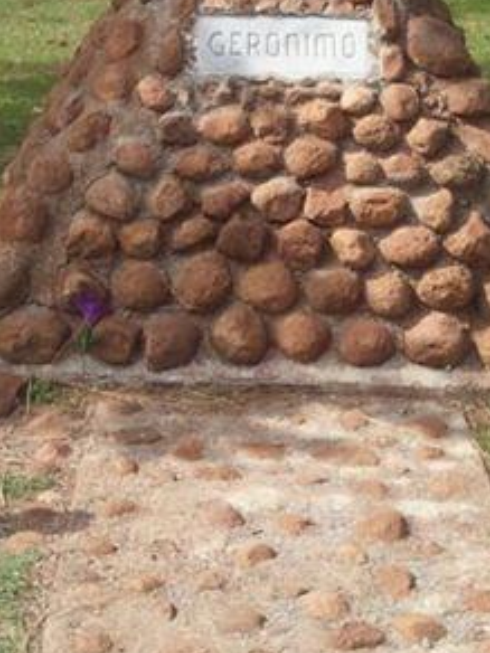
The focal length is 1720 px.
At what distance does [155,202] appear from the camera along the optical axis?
6.39 metres

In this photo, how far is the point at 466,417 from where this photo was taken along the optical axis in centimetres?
617

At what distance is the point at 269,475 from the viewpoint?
5.66 metres

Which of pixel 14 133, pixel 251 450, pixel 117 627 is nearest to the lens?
pixel 117 627

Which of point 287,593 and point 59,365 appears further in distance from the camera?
point 59,365

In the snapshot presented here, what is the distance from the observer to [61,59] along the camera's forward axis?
14.6 metres

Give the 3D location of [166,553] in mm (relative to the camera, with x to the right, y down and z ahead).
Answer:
(-227, 659, 5085)

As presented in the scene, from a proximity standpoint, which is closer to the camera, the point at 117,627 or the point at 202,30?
the point at 117,627

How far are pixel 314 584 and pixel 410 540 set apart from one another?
0.44 metres

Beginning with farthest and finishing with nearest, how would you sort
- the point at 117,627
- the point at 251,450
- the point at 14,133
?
the point at 14,133 > the point at 251,450 > the point at 117,627

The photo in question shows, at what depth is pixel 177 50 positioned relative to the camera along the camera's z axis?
653 centimetres

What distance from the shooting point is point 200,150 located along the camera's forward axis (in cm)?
646

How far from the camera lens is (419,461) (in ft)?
19.0

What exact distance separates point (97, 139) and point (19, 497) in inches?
64.2

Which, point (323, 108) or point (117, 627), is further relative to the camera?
point (323, 108)

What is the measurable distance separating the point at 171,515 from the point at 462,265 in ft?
5.45

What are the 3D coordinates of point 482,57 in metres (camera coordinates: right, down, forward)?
(2.10, -2.39, 15.13)

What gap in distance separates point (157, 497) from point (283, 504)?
0.40 m

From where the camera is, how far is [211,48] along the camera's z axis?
656cm

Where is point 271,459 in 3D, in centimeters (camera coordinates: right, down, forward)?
(9, 44, 577)

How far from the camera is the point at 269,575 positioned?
4955 millimetres

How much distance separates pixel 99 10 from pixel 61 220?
11589 millimetres

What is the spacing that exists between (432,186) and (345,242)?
41 centimetres
